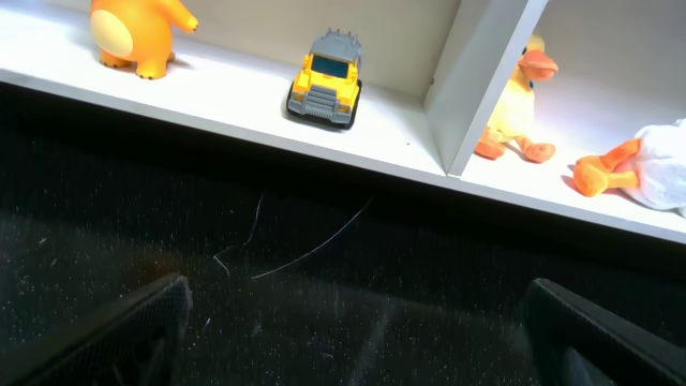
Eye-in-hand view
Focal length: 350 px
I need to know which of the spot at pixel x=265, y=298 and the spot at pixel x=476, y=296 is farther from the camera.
the spot at pixel x=476, y=296

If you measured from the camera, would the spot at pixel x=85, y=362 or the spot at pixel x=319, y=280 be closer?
the spot at pixel x=85, y=362

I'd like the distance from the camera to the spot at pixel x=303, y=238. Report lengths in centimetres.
33.4 cm

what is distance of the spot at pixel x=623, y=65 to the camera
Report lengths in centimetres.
37.4 cm

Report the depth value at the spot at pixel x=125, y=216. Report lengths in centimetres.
30.7 cm

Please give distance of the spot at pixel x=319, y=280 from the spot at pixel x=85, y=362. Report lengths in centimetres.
24.2 cm

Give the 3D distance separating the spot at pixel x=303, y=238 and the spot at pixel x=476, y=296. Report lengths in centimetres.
17.0 cm

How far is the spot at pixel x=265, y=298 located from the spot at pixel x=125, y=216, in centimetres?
15.0 cm

